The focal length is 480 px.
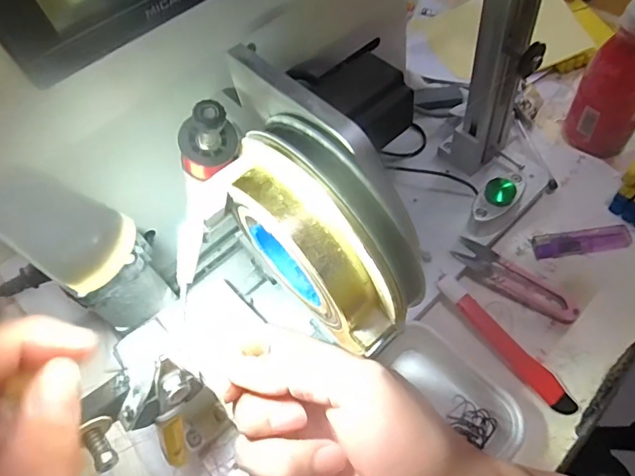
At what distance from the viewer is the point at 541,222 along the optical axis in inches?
16.04

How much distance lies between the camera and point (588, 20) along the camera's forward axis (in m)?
0.513

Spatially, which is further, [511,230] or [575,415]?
[511,230]

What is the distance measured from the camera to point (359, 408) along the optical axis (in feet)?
0.760

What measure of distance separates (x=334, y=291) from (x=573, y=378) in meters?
0.236

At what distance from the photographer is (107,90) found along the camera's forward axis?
241 millimetres

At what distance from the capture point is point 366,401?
0.232 meters

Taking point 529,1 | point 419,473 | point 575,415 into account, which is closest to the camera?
point 419,473

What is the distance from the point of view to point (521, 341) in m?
0.362

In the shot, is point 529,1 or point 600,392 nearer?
point 529,1

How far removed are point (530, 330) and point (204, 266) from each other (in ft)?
0.848

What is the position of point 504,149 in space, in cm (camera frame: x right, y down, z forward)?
(17.6, -8.3, 43.7)

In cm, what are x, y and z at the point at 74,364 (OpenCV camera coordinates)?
(-9.5, 4.9, 19.8)

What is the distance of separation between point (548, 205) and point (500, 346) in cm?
14.4

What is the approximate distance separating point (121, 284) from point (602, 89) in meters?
0.403

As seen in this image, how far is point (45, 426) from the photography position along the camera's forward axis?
0.183m

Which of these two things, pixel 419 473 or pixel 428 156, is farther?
pixel 428 156

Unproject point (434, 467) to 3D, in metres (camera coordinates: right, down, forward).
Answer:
(0.053, 0.103, 0.220)

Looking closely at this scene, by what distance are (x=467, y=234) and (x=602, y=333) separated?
12.5 centimetres

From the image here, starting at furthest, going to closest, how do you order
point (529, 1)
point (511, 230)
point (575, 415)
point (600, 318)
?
point (511, 230), point (600, 318), point (575, 415), point (529, 1)

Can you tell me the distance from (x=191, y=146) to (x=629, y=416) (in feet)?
3.853

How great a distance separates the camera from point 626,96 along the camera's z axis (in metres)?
0.381

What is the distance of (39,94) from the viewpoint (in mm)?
219
